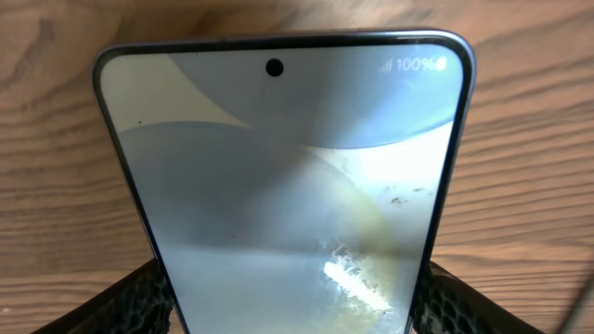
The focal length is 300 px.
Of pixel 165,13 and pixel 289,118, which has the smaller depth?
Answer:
pixel 289,118
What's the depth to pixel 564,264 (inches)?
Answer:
approximately 7.0 in
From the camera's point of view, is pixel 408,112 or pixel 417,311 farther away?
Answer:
pixel 417,311
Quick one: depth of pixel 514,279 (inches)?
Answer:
approximately 7.1 in
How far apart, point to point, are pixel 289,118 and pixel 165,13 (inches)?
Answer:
approximately 3.5 in
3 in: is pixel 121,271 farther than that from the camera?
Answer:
yep
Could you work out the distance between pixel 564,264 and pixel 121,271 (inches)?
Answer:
approximately 10.1 in
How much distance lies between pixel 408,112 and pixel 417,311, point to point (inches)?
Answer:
approximately 2.5 in
